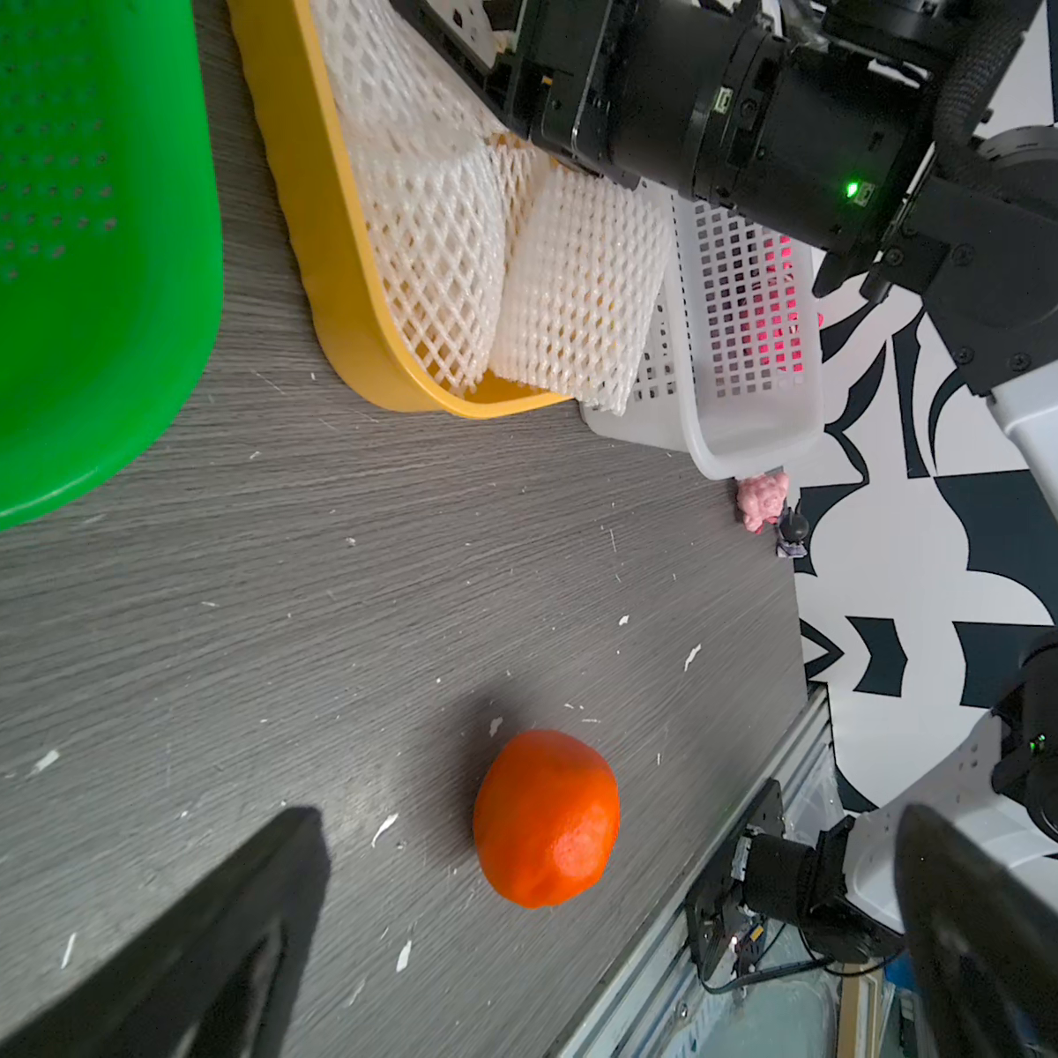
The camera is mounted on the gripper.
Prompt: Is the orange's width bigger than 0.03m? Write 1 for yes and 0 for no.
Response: 1

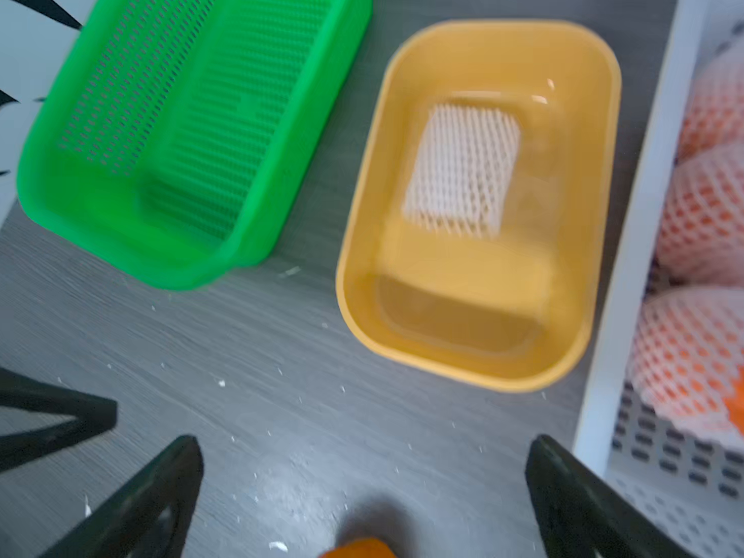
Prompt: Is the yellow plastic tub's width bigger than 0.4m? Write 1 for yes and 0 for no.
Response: 0

